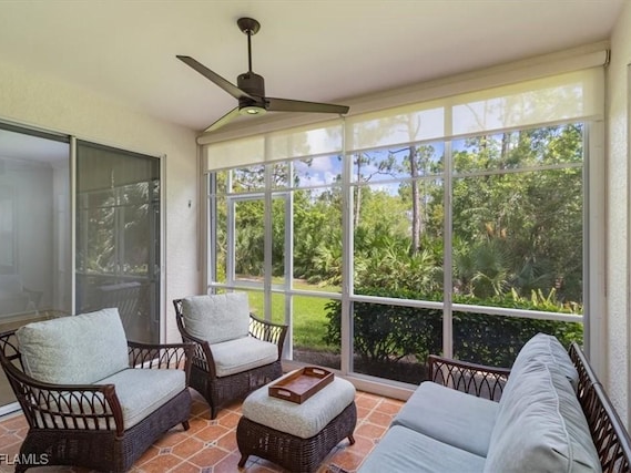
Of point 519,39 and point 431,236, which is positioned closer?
point 519,39

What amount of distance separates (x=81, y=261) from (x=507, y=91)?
4087 mm

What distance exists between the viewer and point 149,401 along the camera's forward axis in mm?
2204

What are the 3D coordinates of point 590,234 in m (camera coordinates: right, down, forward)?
(1.99, -0.02, 2.41)

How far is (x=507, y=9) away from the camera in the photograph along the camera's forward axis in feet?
6.73

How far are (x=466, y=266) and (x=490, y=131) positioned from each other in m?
1.13

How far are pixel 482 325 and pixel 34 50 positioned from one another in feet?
13.5

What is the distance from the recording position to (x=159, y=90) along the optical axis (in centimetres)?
328

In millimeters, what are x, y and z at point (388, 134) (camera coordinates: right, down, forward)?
(683, -946, 3160)

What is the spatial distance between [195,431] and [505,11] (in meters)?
3.54

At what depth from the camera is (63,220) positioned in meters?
3.27

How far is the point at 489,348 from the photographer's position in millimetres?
2825

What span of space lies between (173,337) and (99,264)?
1.22 metres

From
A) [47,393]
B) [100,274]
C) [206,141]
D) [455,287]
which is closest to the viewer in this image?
[47,393]

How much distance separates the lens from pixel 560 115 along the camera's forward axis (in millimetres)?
2465

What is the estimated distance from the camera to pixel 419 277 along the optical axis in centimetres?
314

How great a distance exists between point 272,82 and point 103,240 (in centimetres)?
234

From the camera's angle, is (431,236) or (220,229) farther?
(220,229)

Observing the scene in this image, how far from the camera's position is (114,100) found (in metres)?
3.54

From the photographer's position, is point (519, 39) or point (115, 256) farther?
point (115, 256)

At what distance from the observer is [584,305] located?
2.46m

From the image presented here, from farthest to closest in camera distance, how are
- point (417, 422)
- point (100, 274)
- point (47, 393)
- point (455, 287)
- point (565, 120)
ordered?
point (100, 274), point (455, 287), point (565, 120), point (47, 393), point (417, 422)

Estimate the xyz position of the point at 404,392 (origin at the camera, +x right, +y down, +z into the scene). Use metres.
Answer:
(0.81, 1.42, 3.08)
